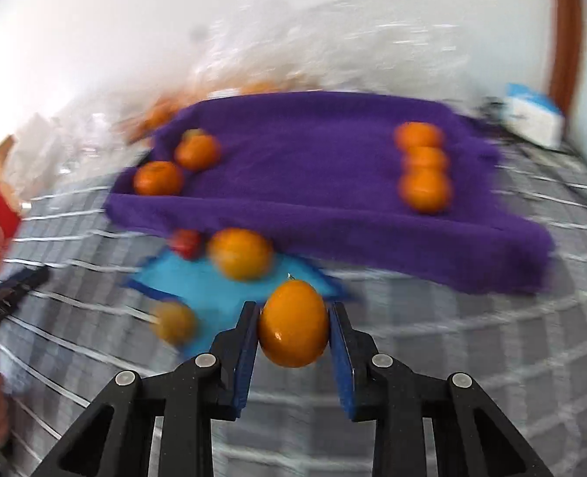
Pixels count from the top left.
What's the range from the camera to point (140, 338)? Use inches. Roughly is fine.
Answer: 6
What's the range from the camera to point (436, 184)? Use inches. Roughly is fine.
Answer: 7
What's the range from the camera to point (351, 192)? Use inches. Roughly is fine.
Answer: 8
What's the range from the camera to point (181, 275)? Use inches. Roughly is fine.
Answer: 7
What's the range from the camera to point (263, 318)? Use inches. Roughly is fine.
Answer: 4
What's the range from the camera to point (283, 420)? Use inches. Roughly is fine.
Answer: 4
